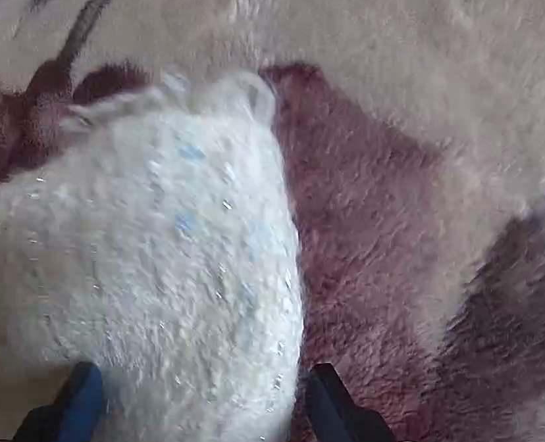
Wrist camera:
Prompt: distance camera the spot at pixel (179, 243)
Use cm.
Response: Around 12.2 centimetres.

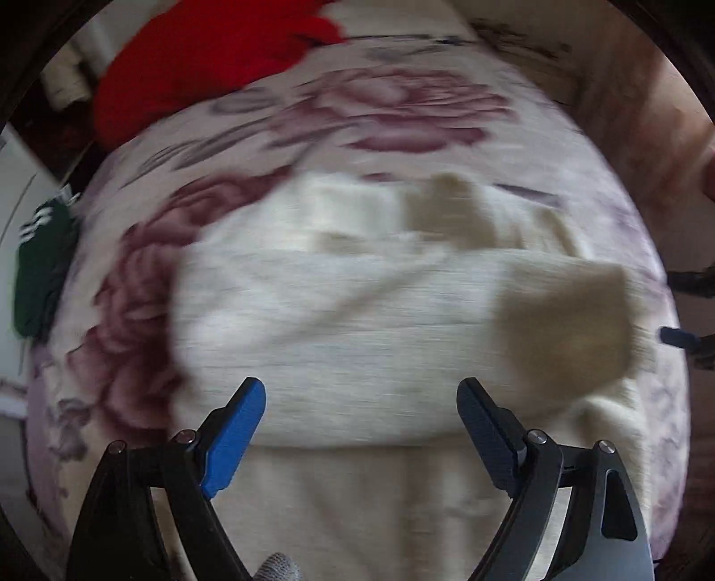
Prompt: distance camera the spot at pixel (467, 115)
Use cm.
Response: Around 38.7 centimetres.

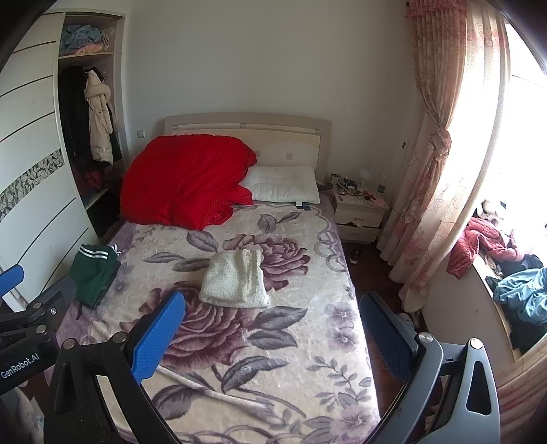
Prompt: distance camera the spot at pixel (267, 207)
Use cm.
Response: Around 148.0 centimetres.

